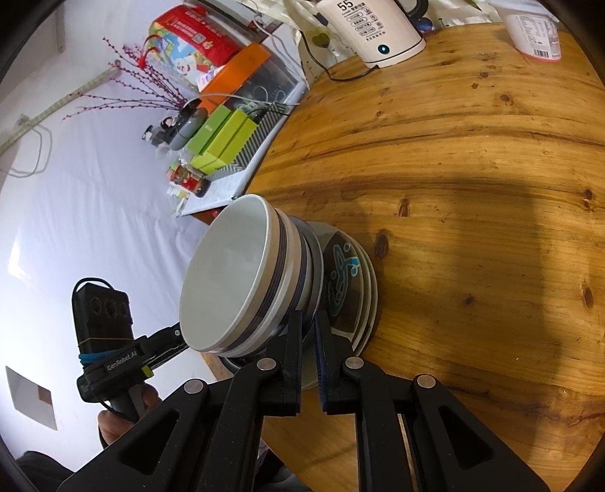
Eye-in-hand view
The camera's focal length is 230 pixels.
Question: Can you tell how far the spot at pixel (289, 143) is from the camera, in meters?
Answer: 0.406 meters.

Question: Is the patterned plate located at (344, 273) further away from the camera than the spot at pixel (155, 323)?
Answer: Nope.

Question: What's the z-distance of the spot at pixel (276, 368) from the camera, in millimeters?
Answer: 75 millimeters.

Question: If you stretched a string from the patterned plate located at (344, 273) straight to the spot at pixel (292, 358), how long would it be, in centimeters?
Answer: 9.1 centimeters.

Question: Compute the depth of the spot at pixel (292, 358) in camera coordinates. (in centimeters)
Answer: 8.3 centimeters.

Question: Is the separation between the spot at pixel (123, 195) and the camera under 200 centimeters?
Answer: Yep.

